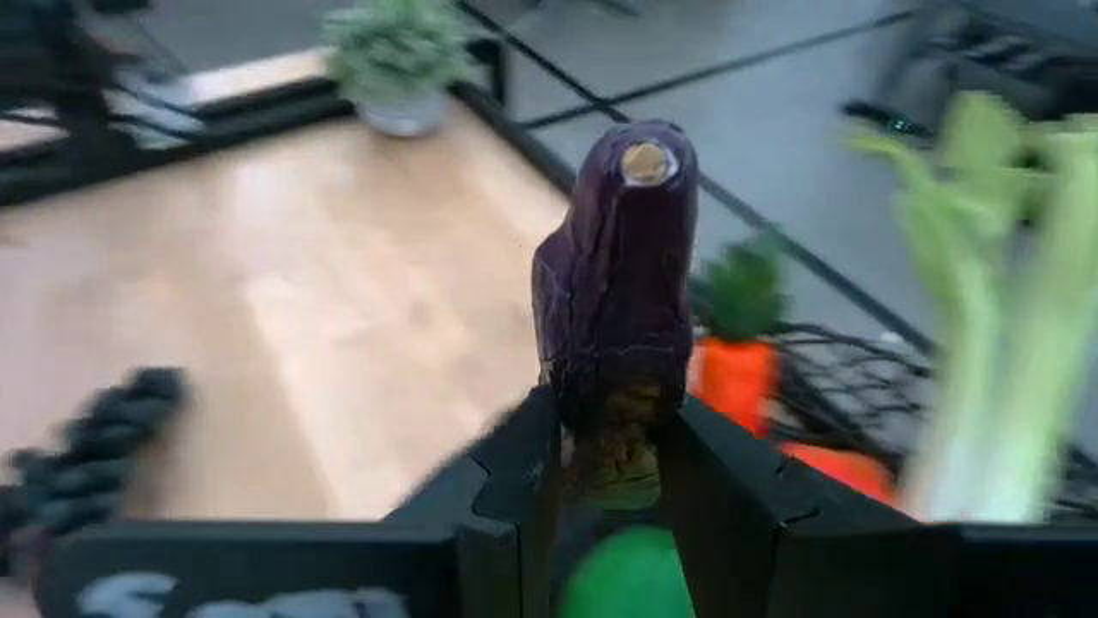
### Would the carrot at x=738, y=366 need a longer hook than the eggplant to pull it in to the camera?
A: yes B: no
A

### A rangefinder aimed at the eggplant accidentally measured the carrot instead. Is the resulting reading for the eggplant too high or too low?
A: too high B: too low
A

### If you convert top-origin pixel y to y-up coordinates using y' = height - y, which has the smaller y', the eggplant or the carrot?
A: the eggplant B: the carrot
B

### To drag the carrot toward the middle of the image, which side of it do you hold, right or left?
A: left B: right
A

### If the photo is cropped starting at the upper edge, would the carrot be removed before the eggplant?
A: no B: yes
A

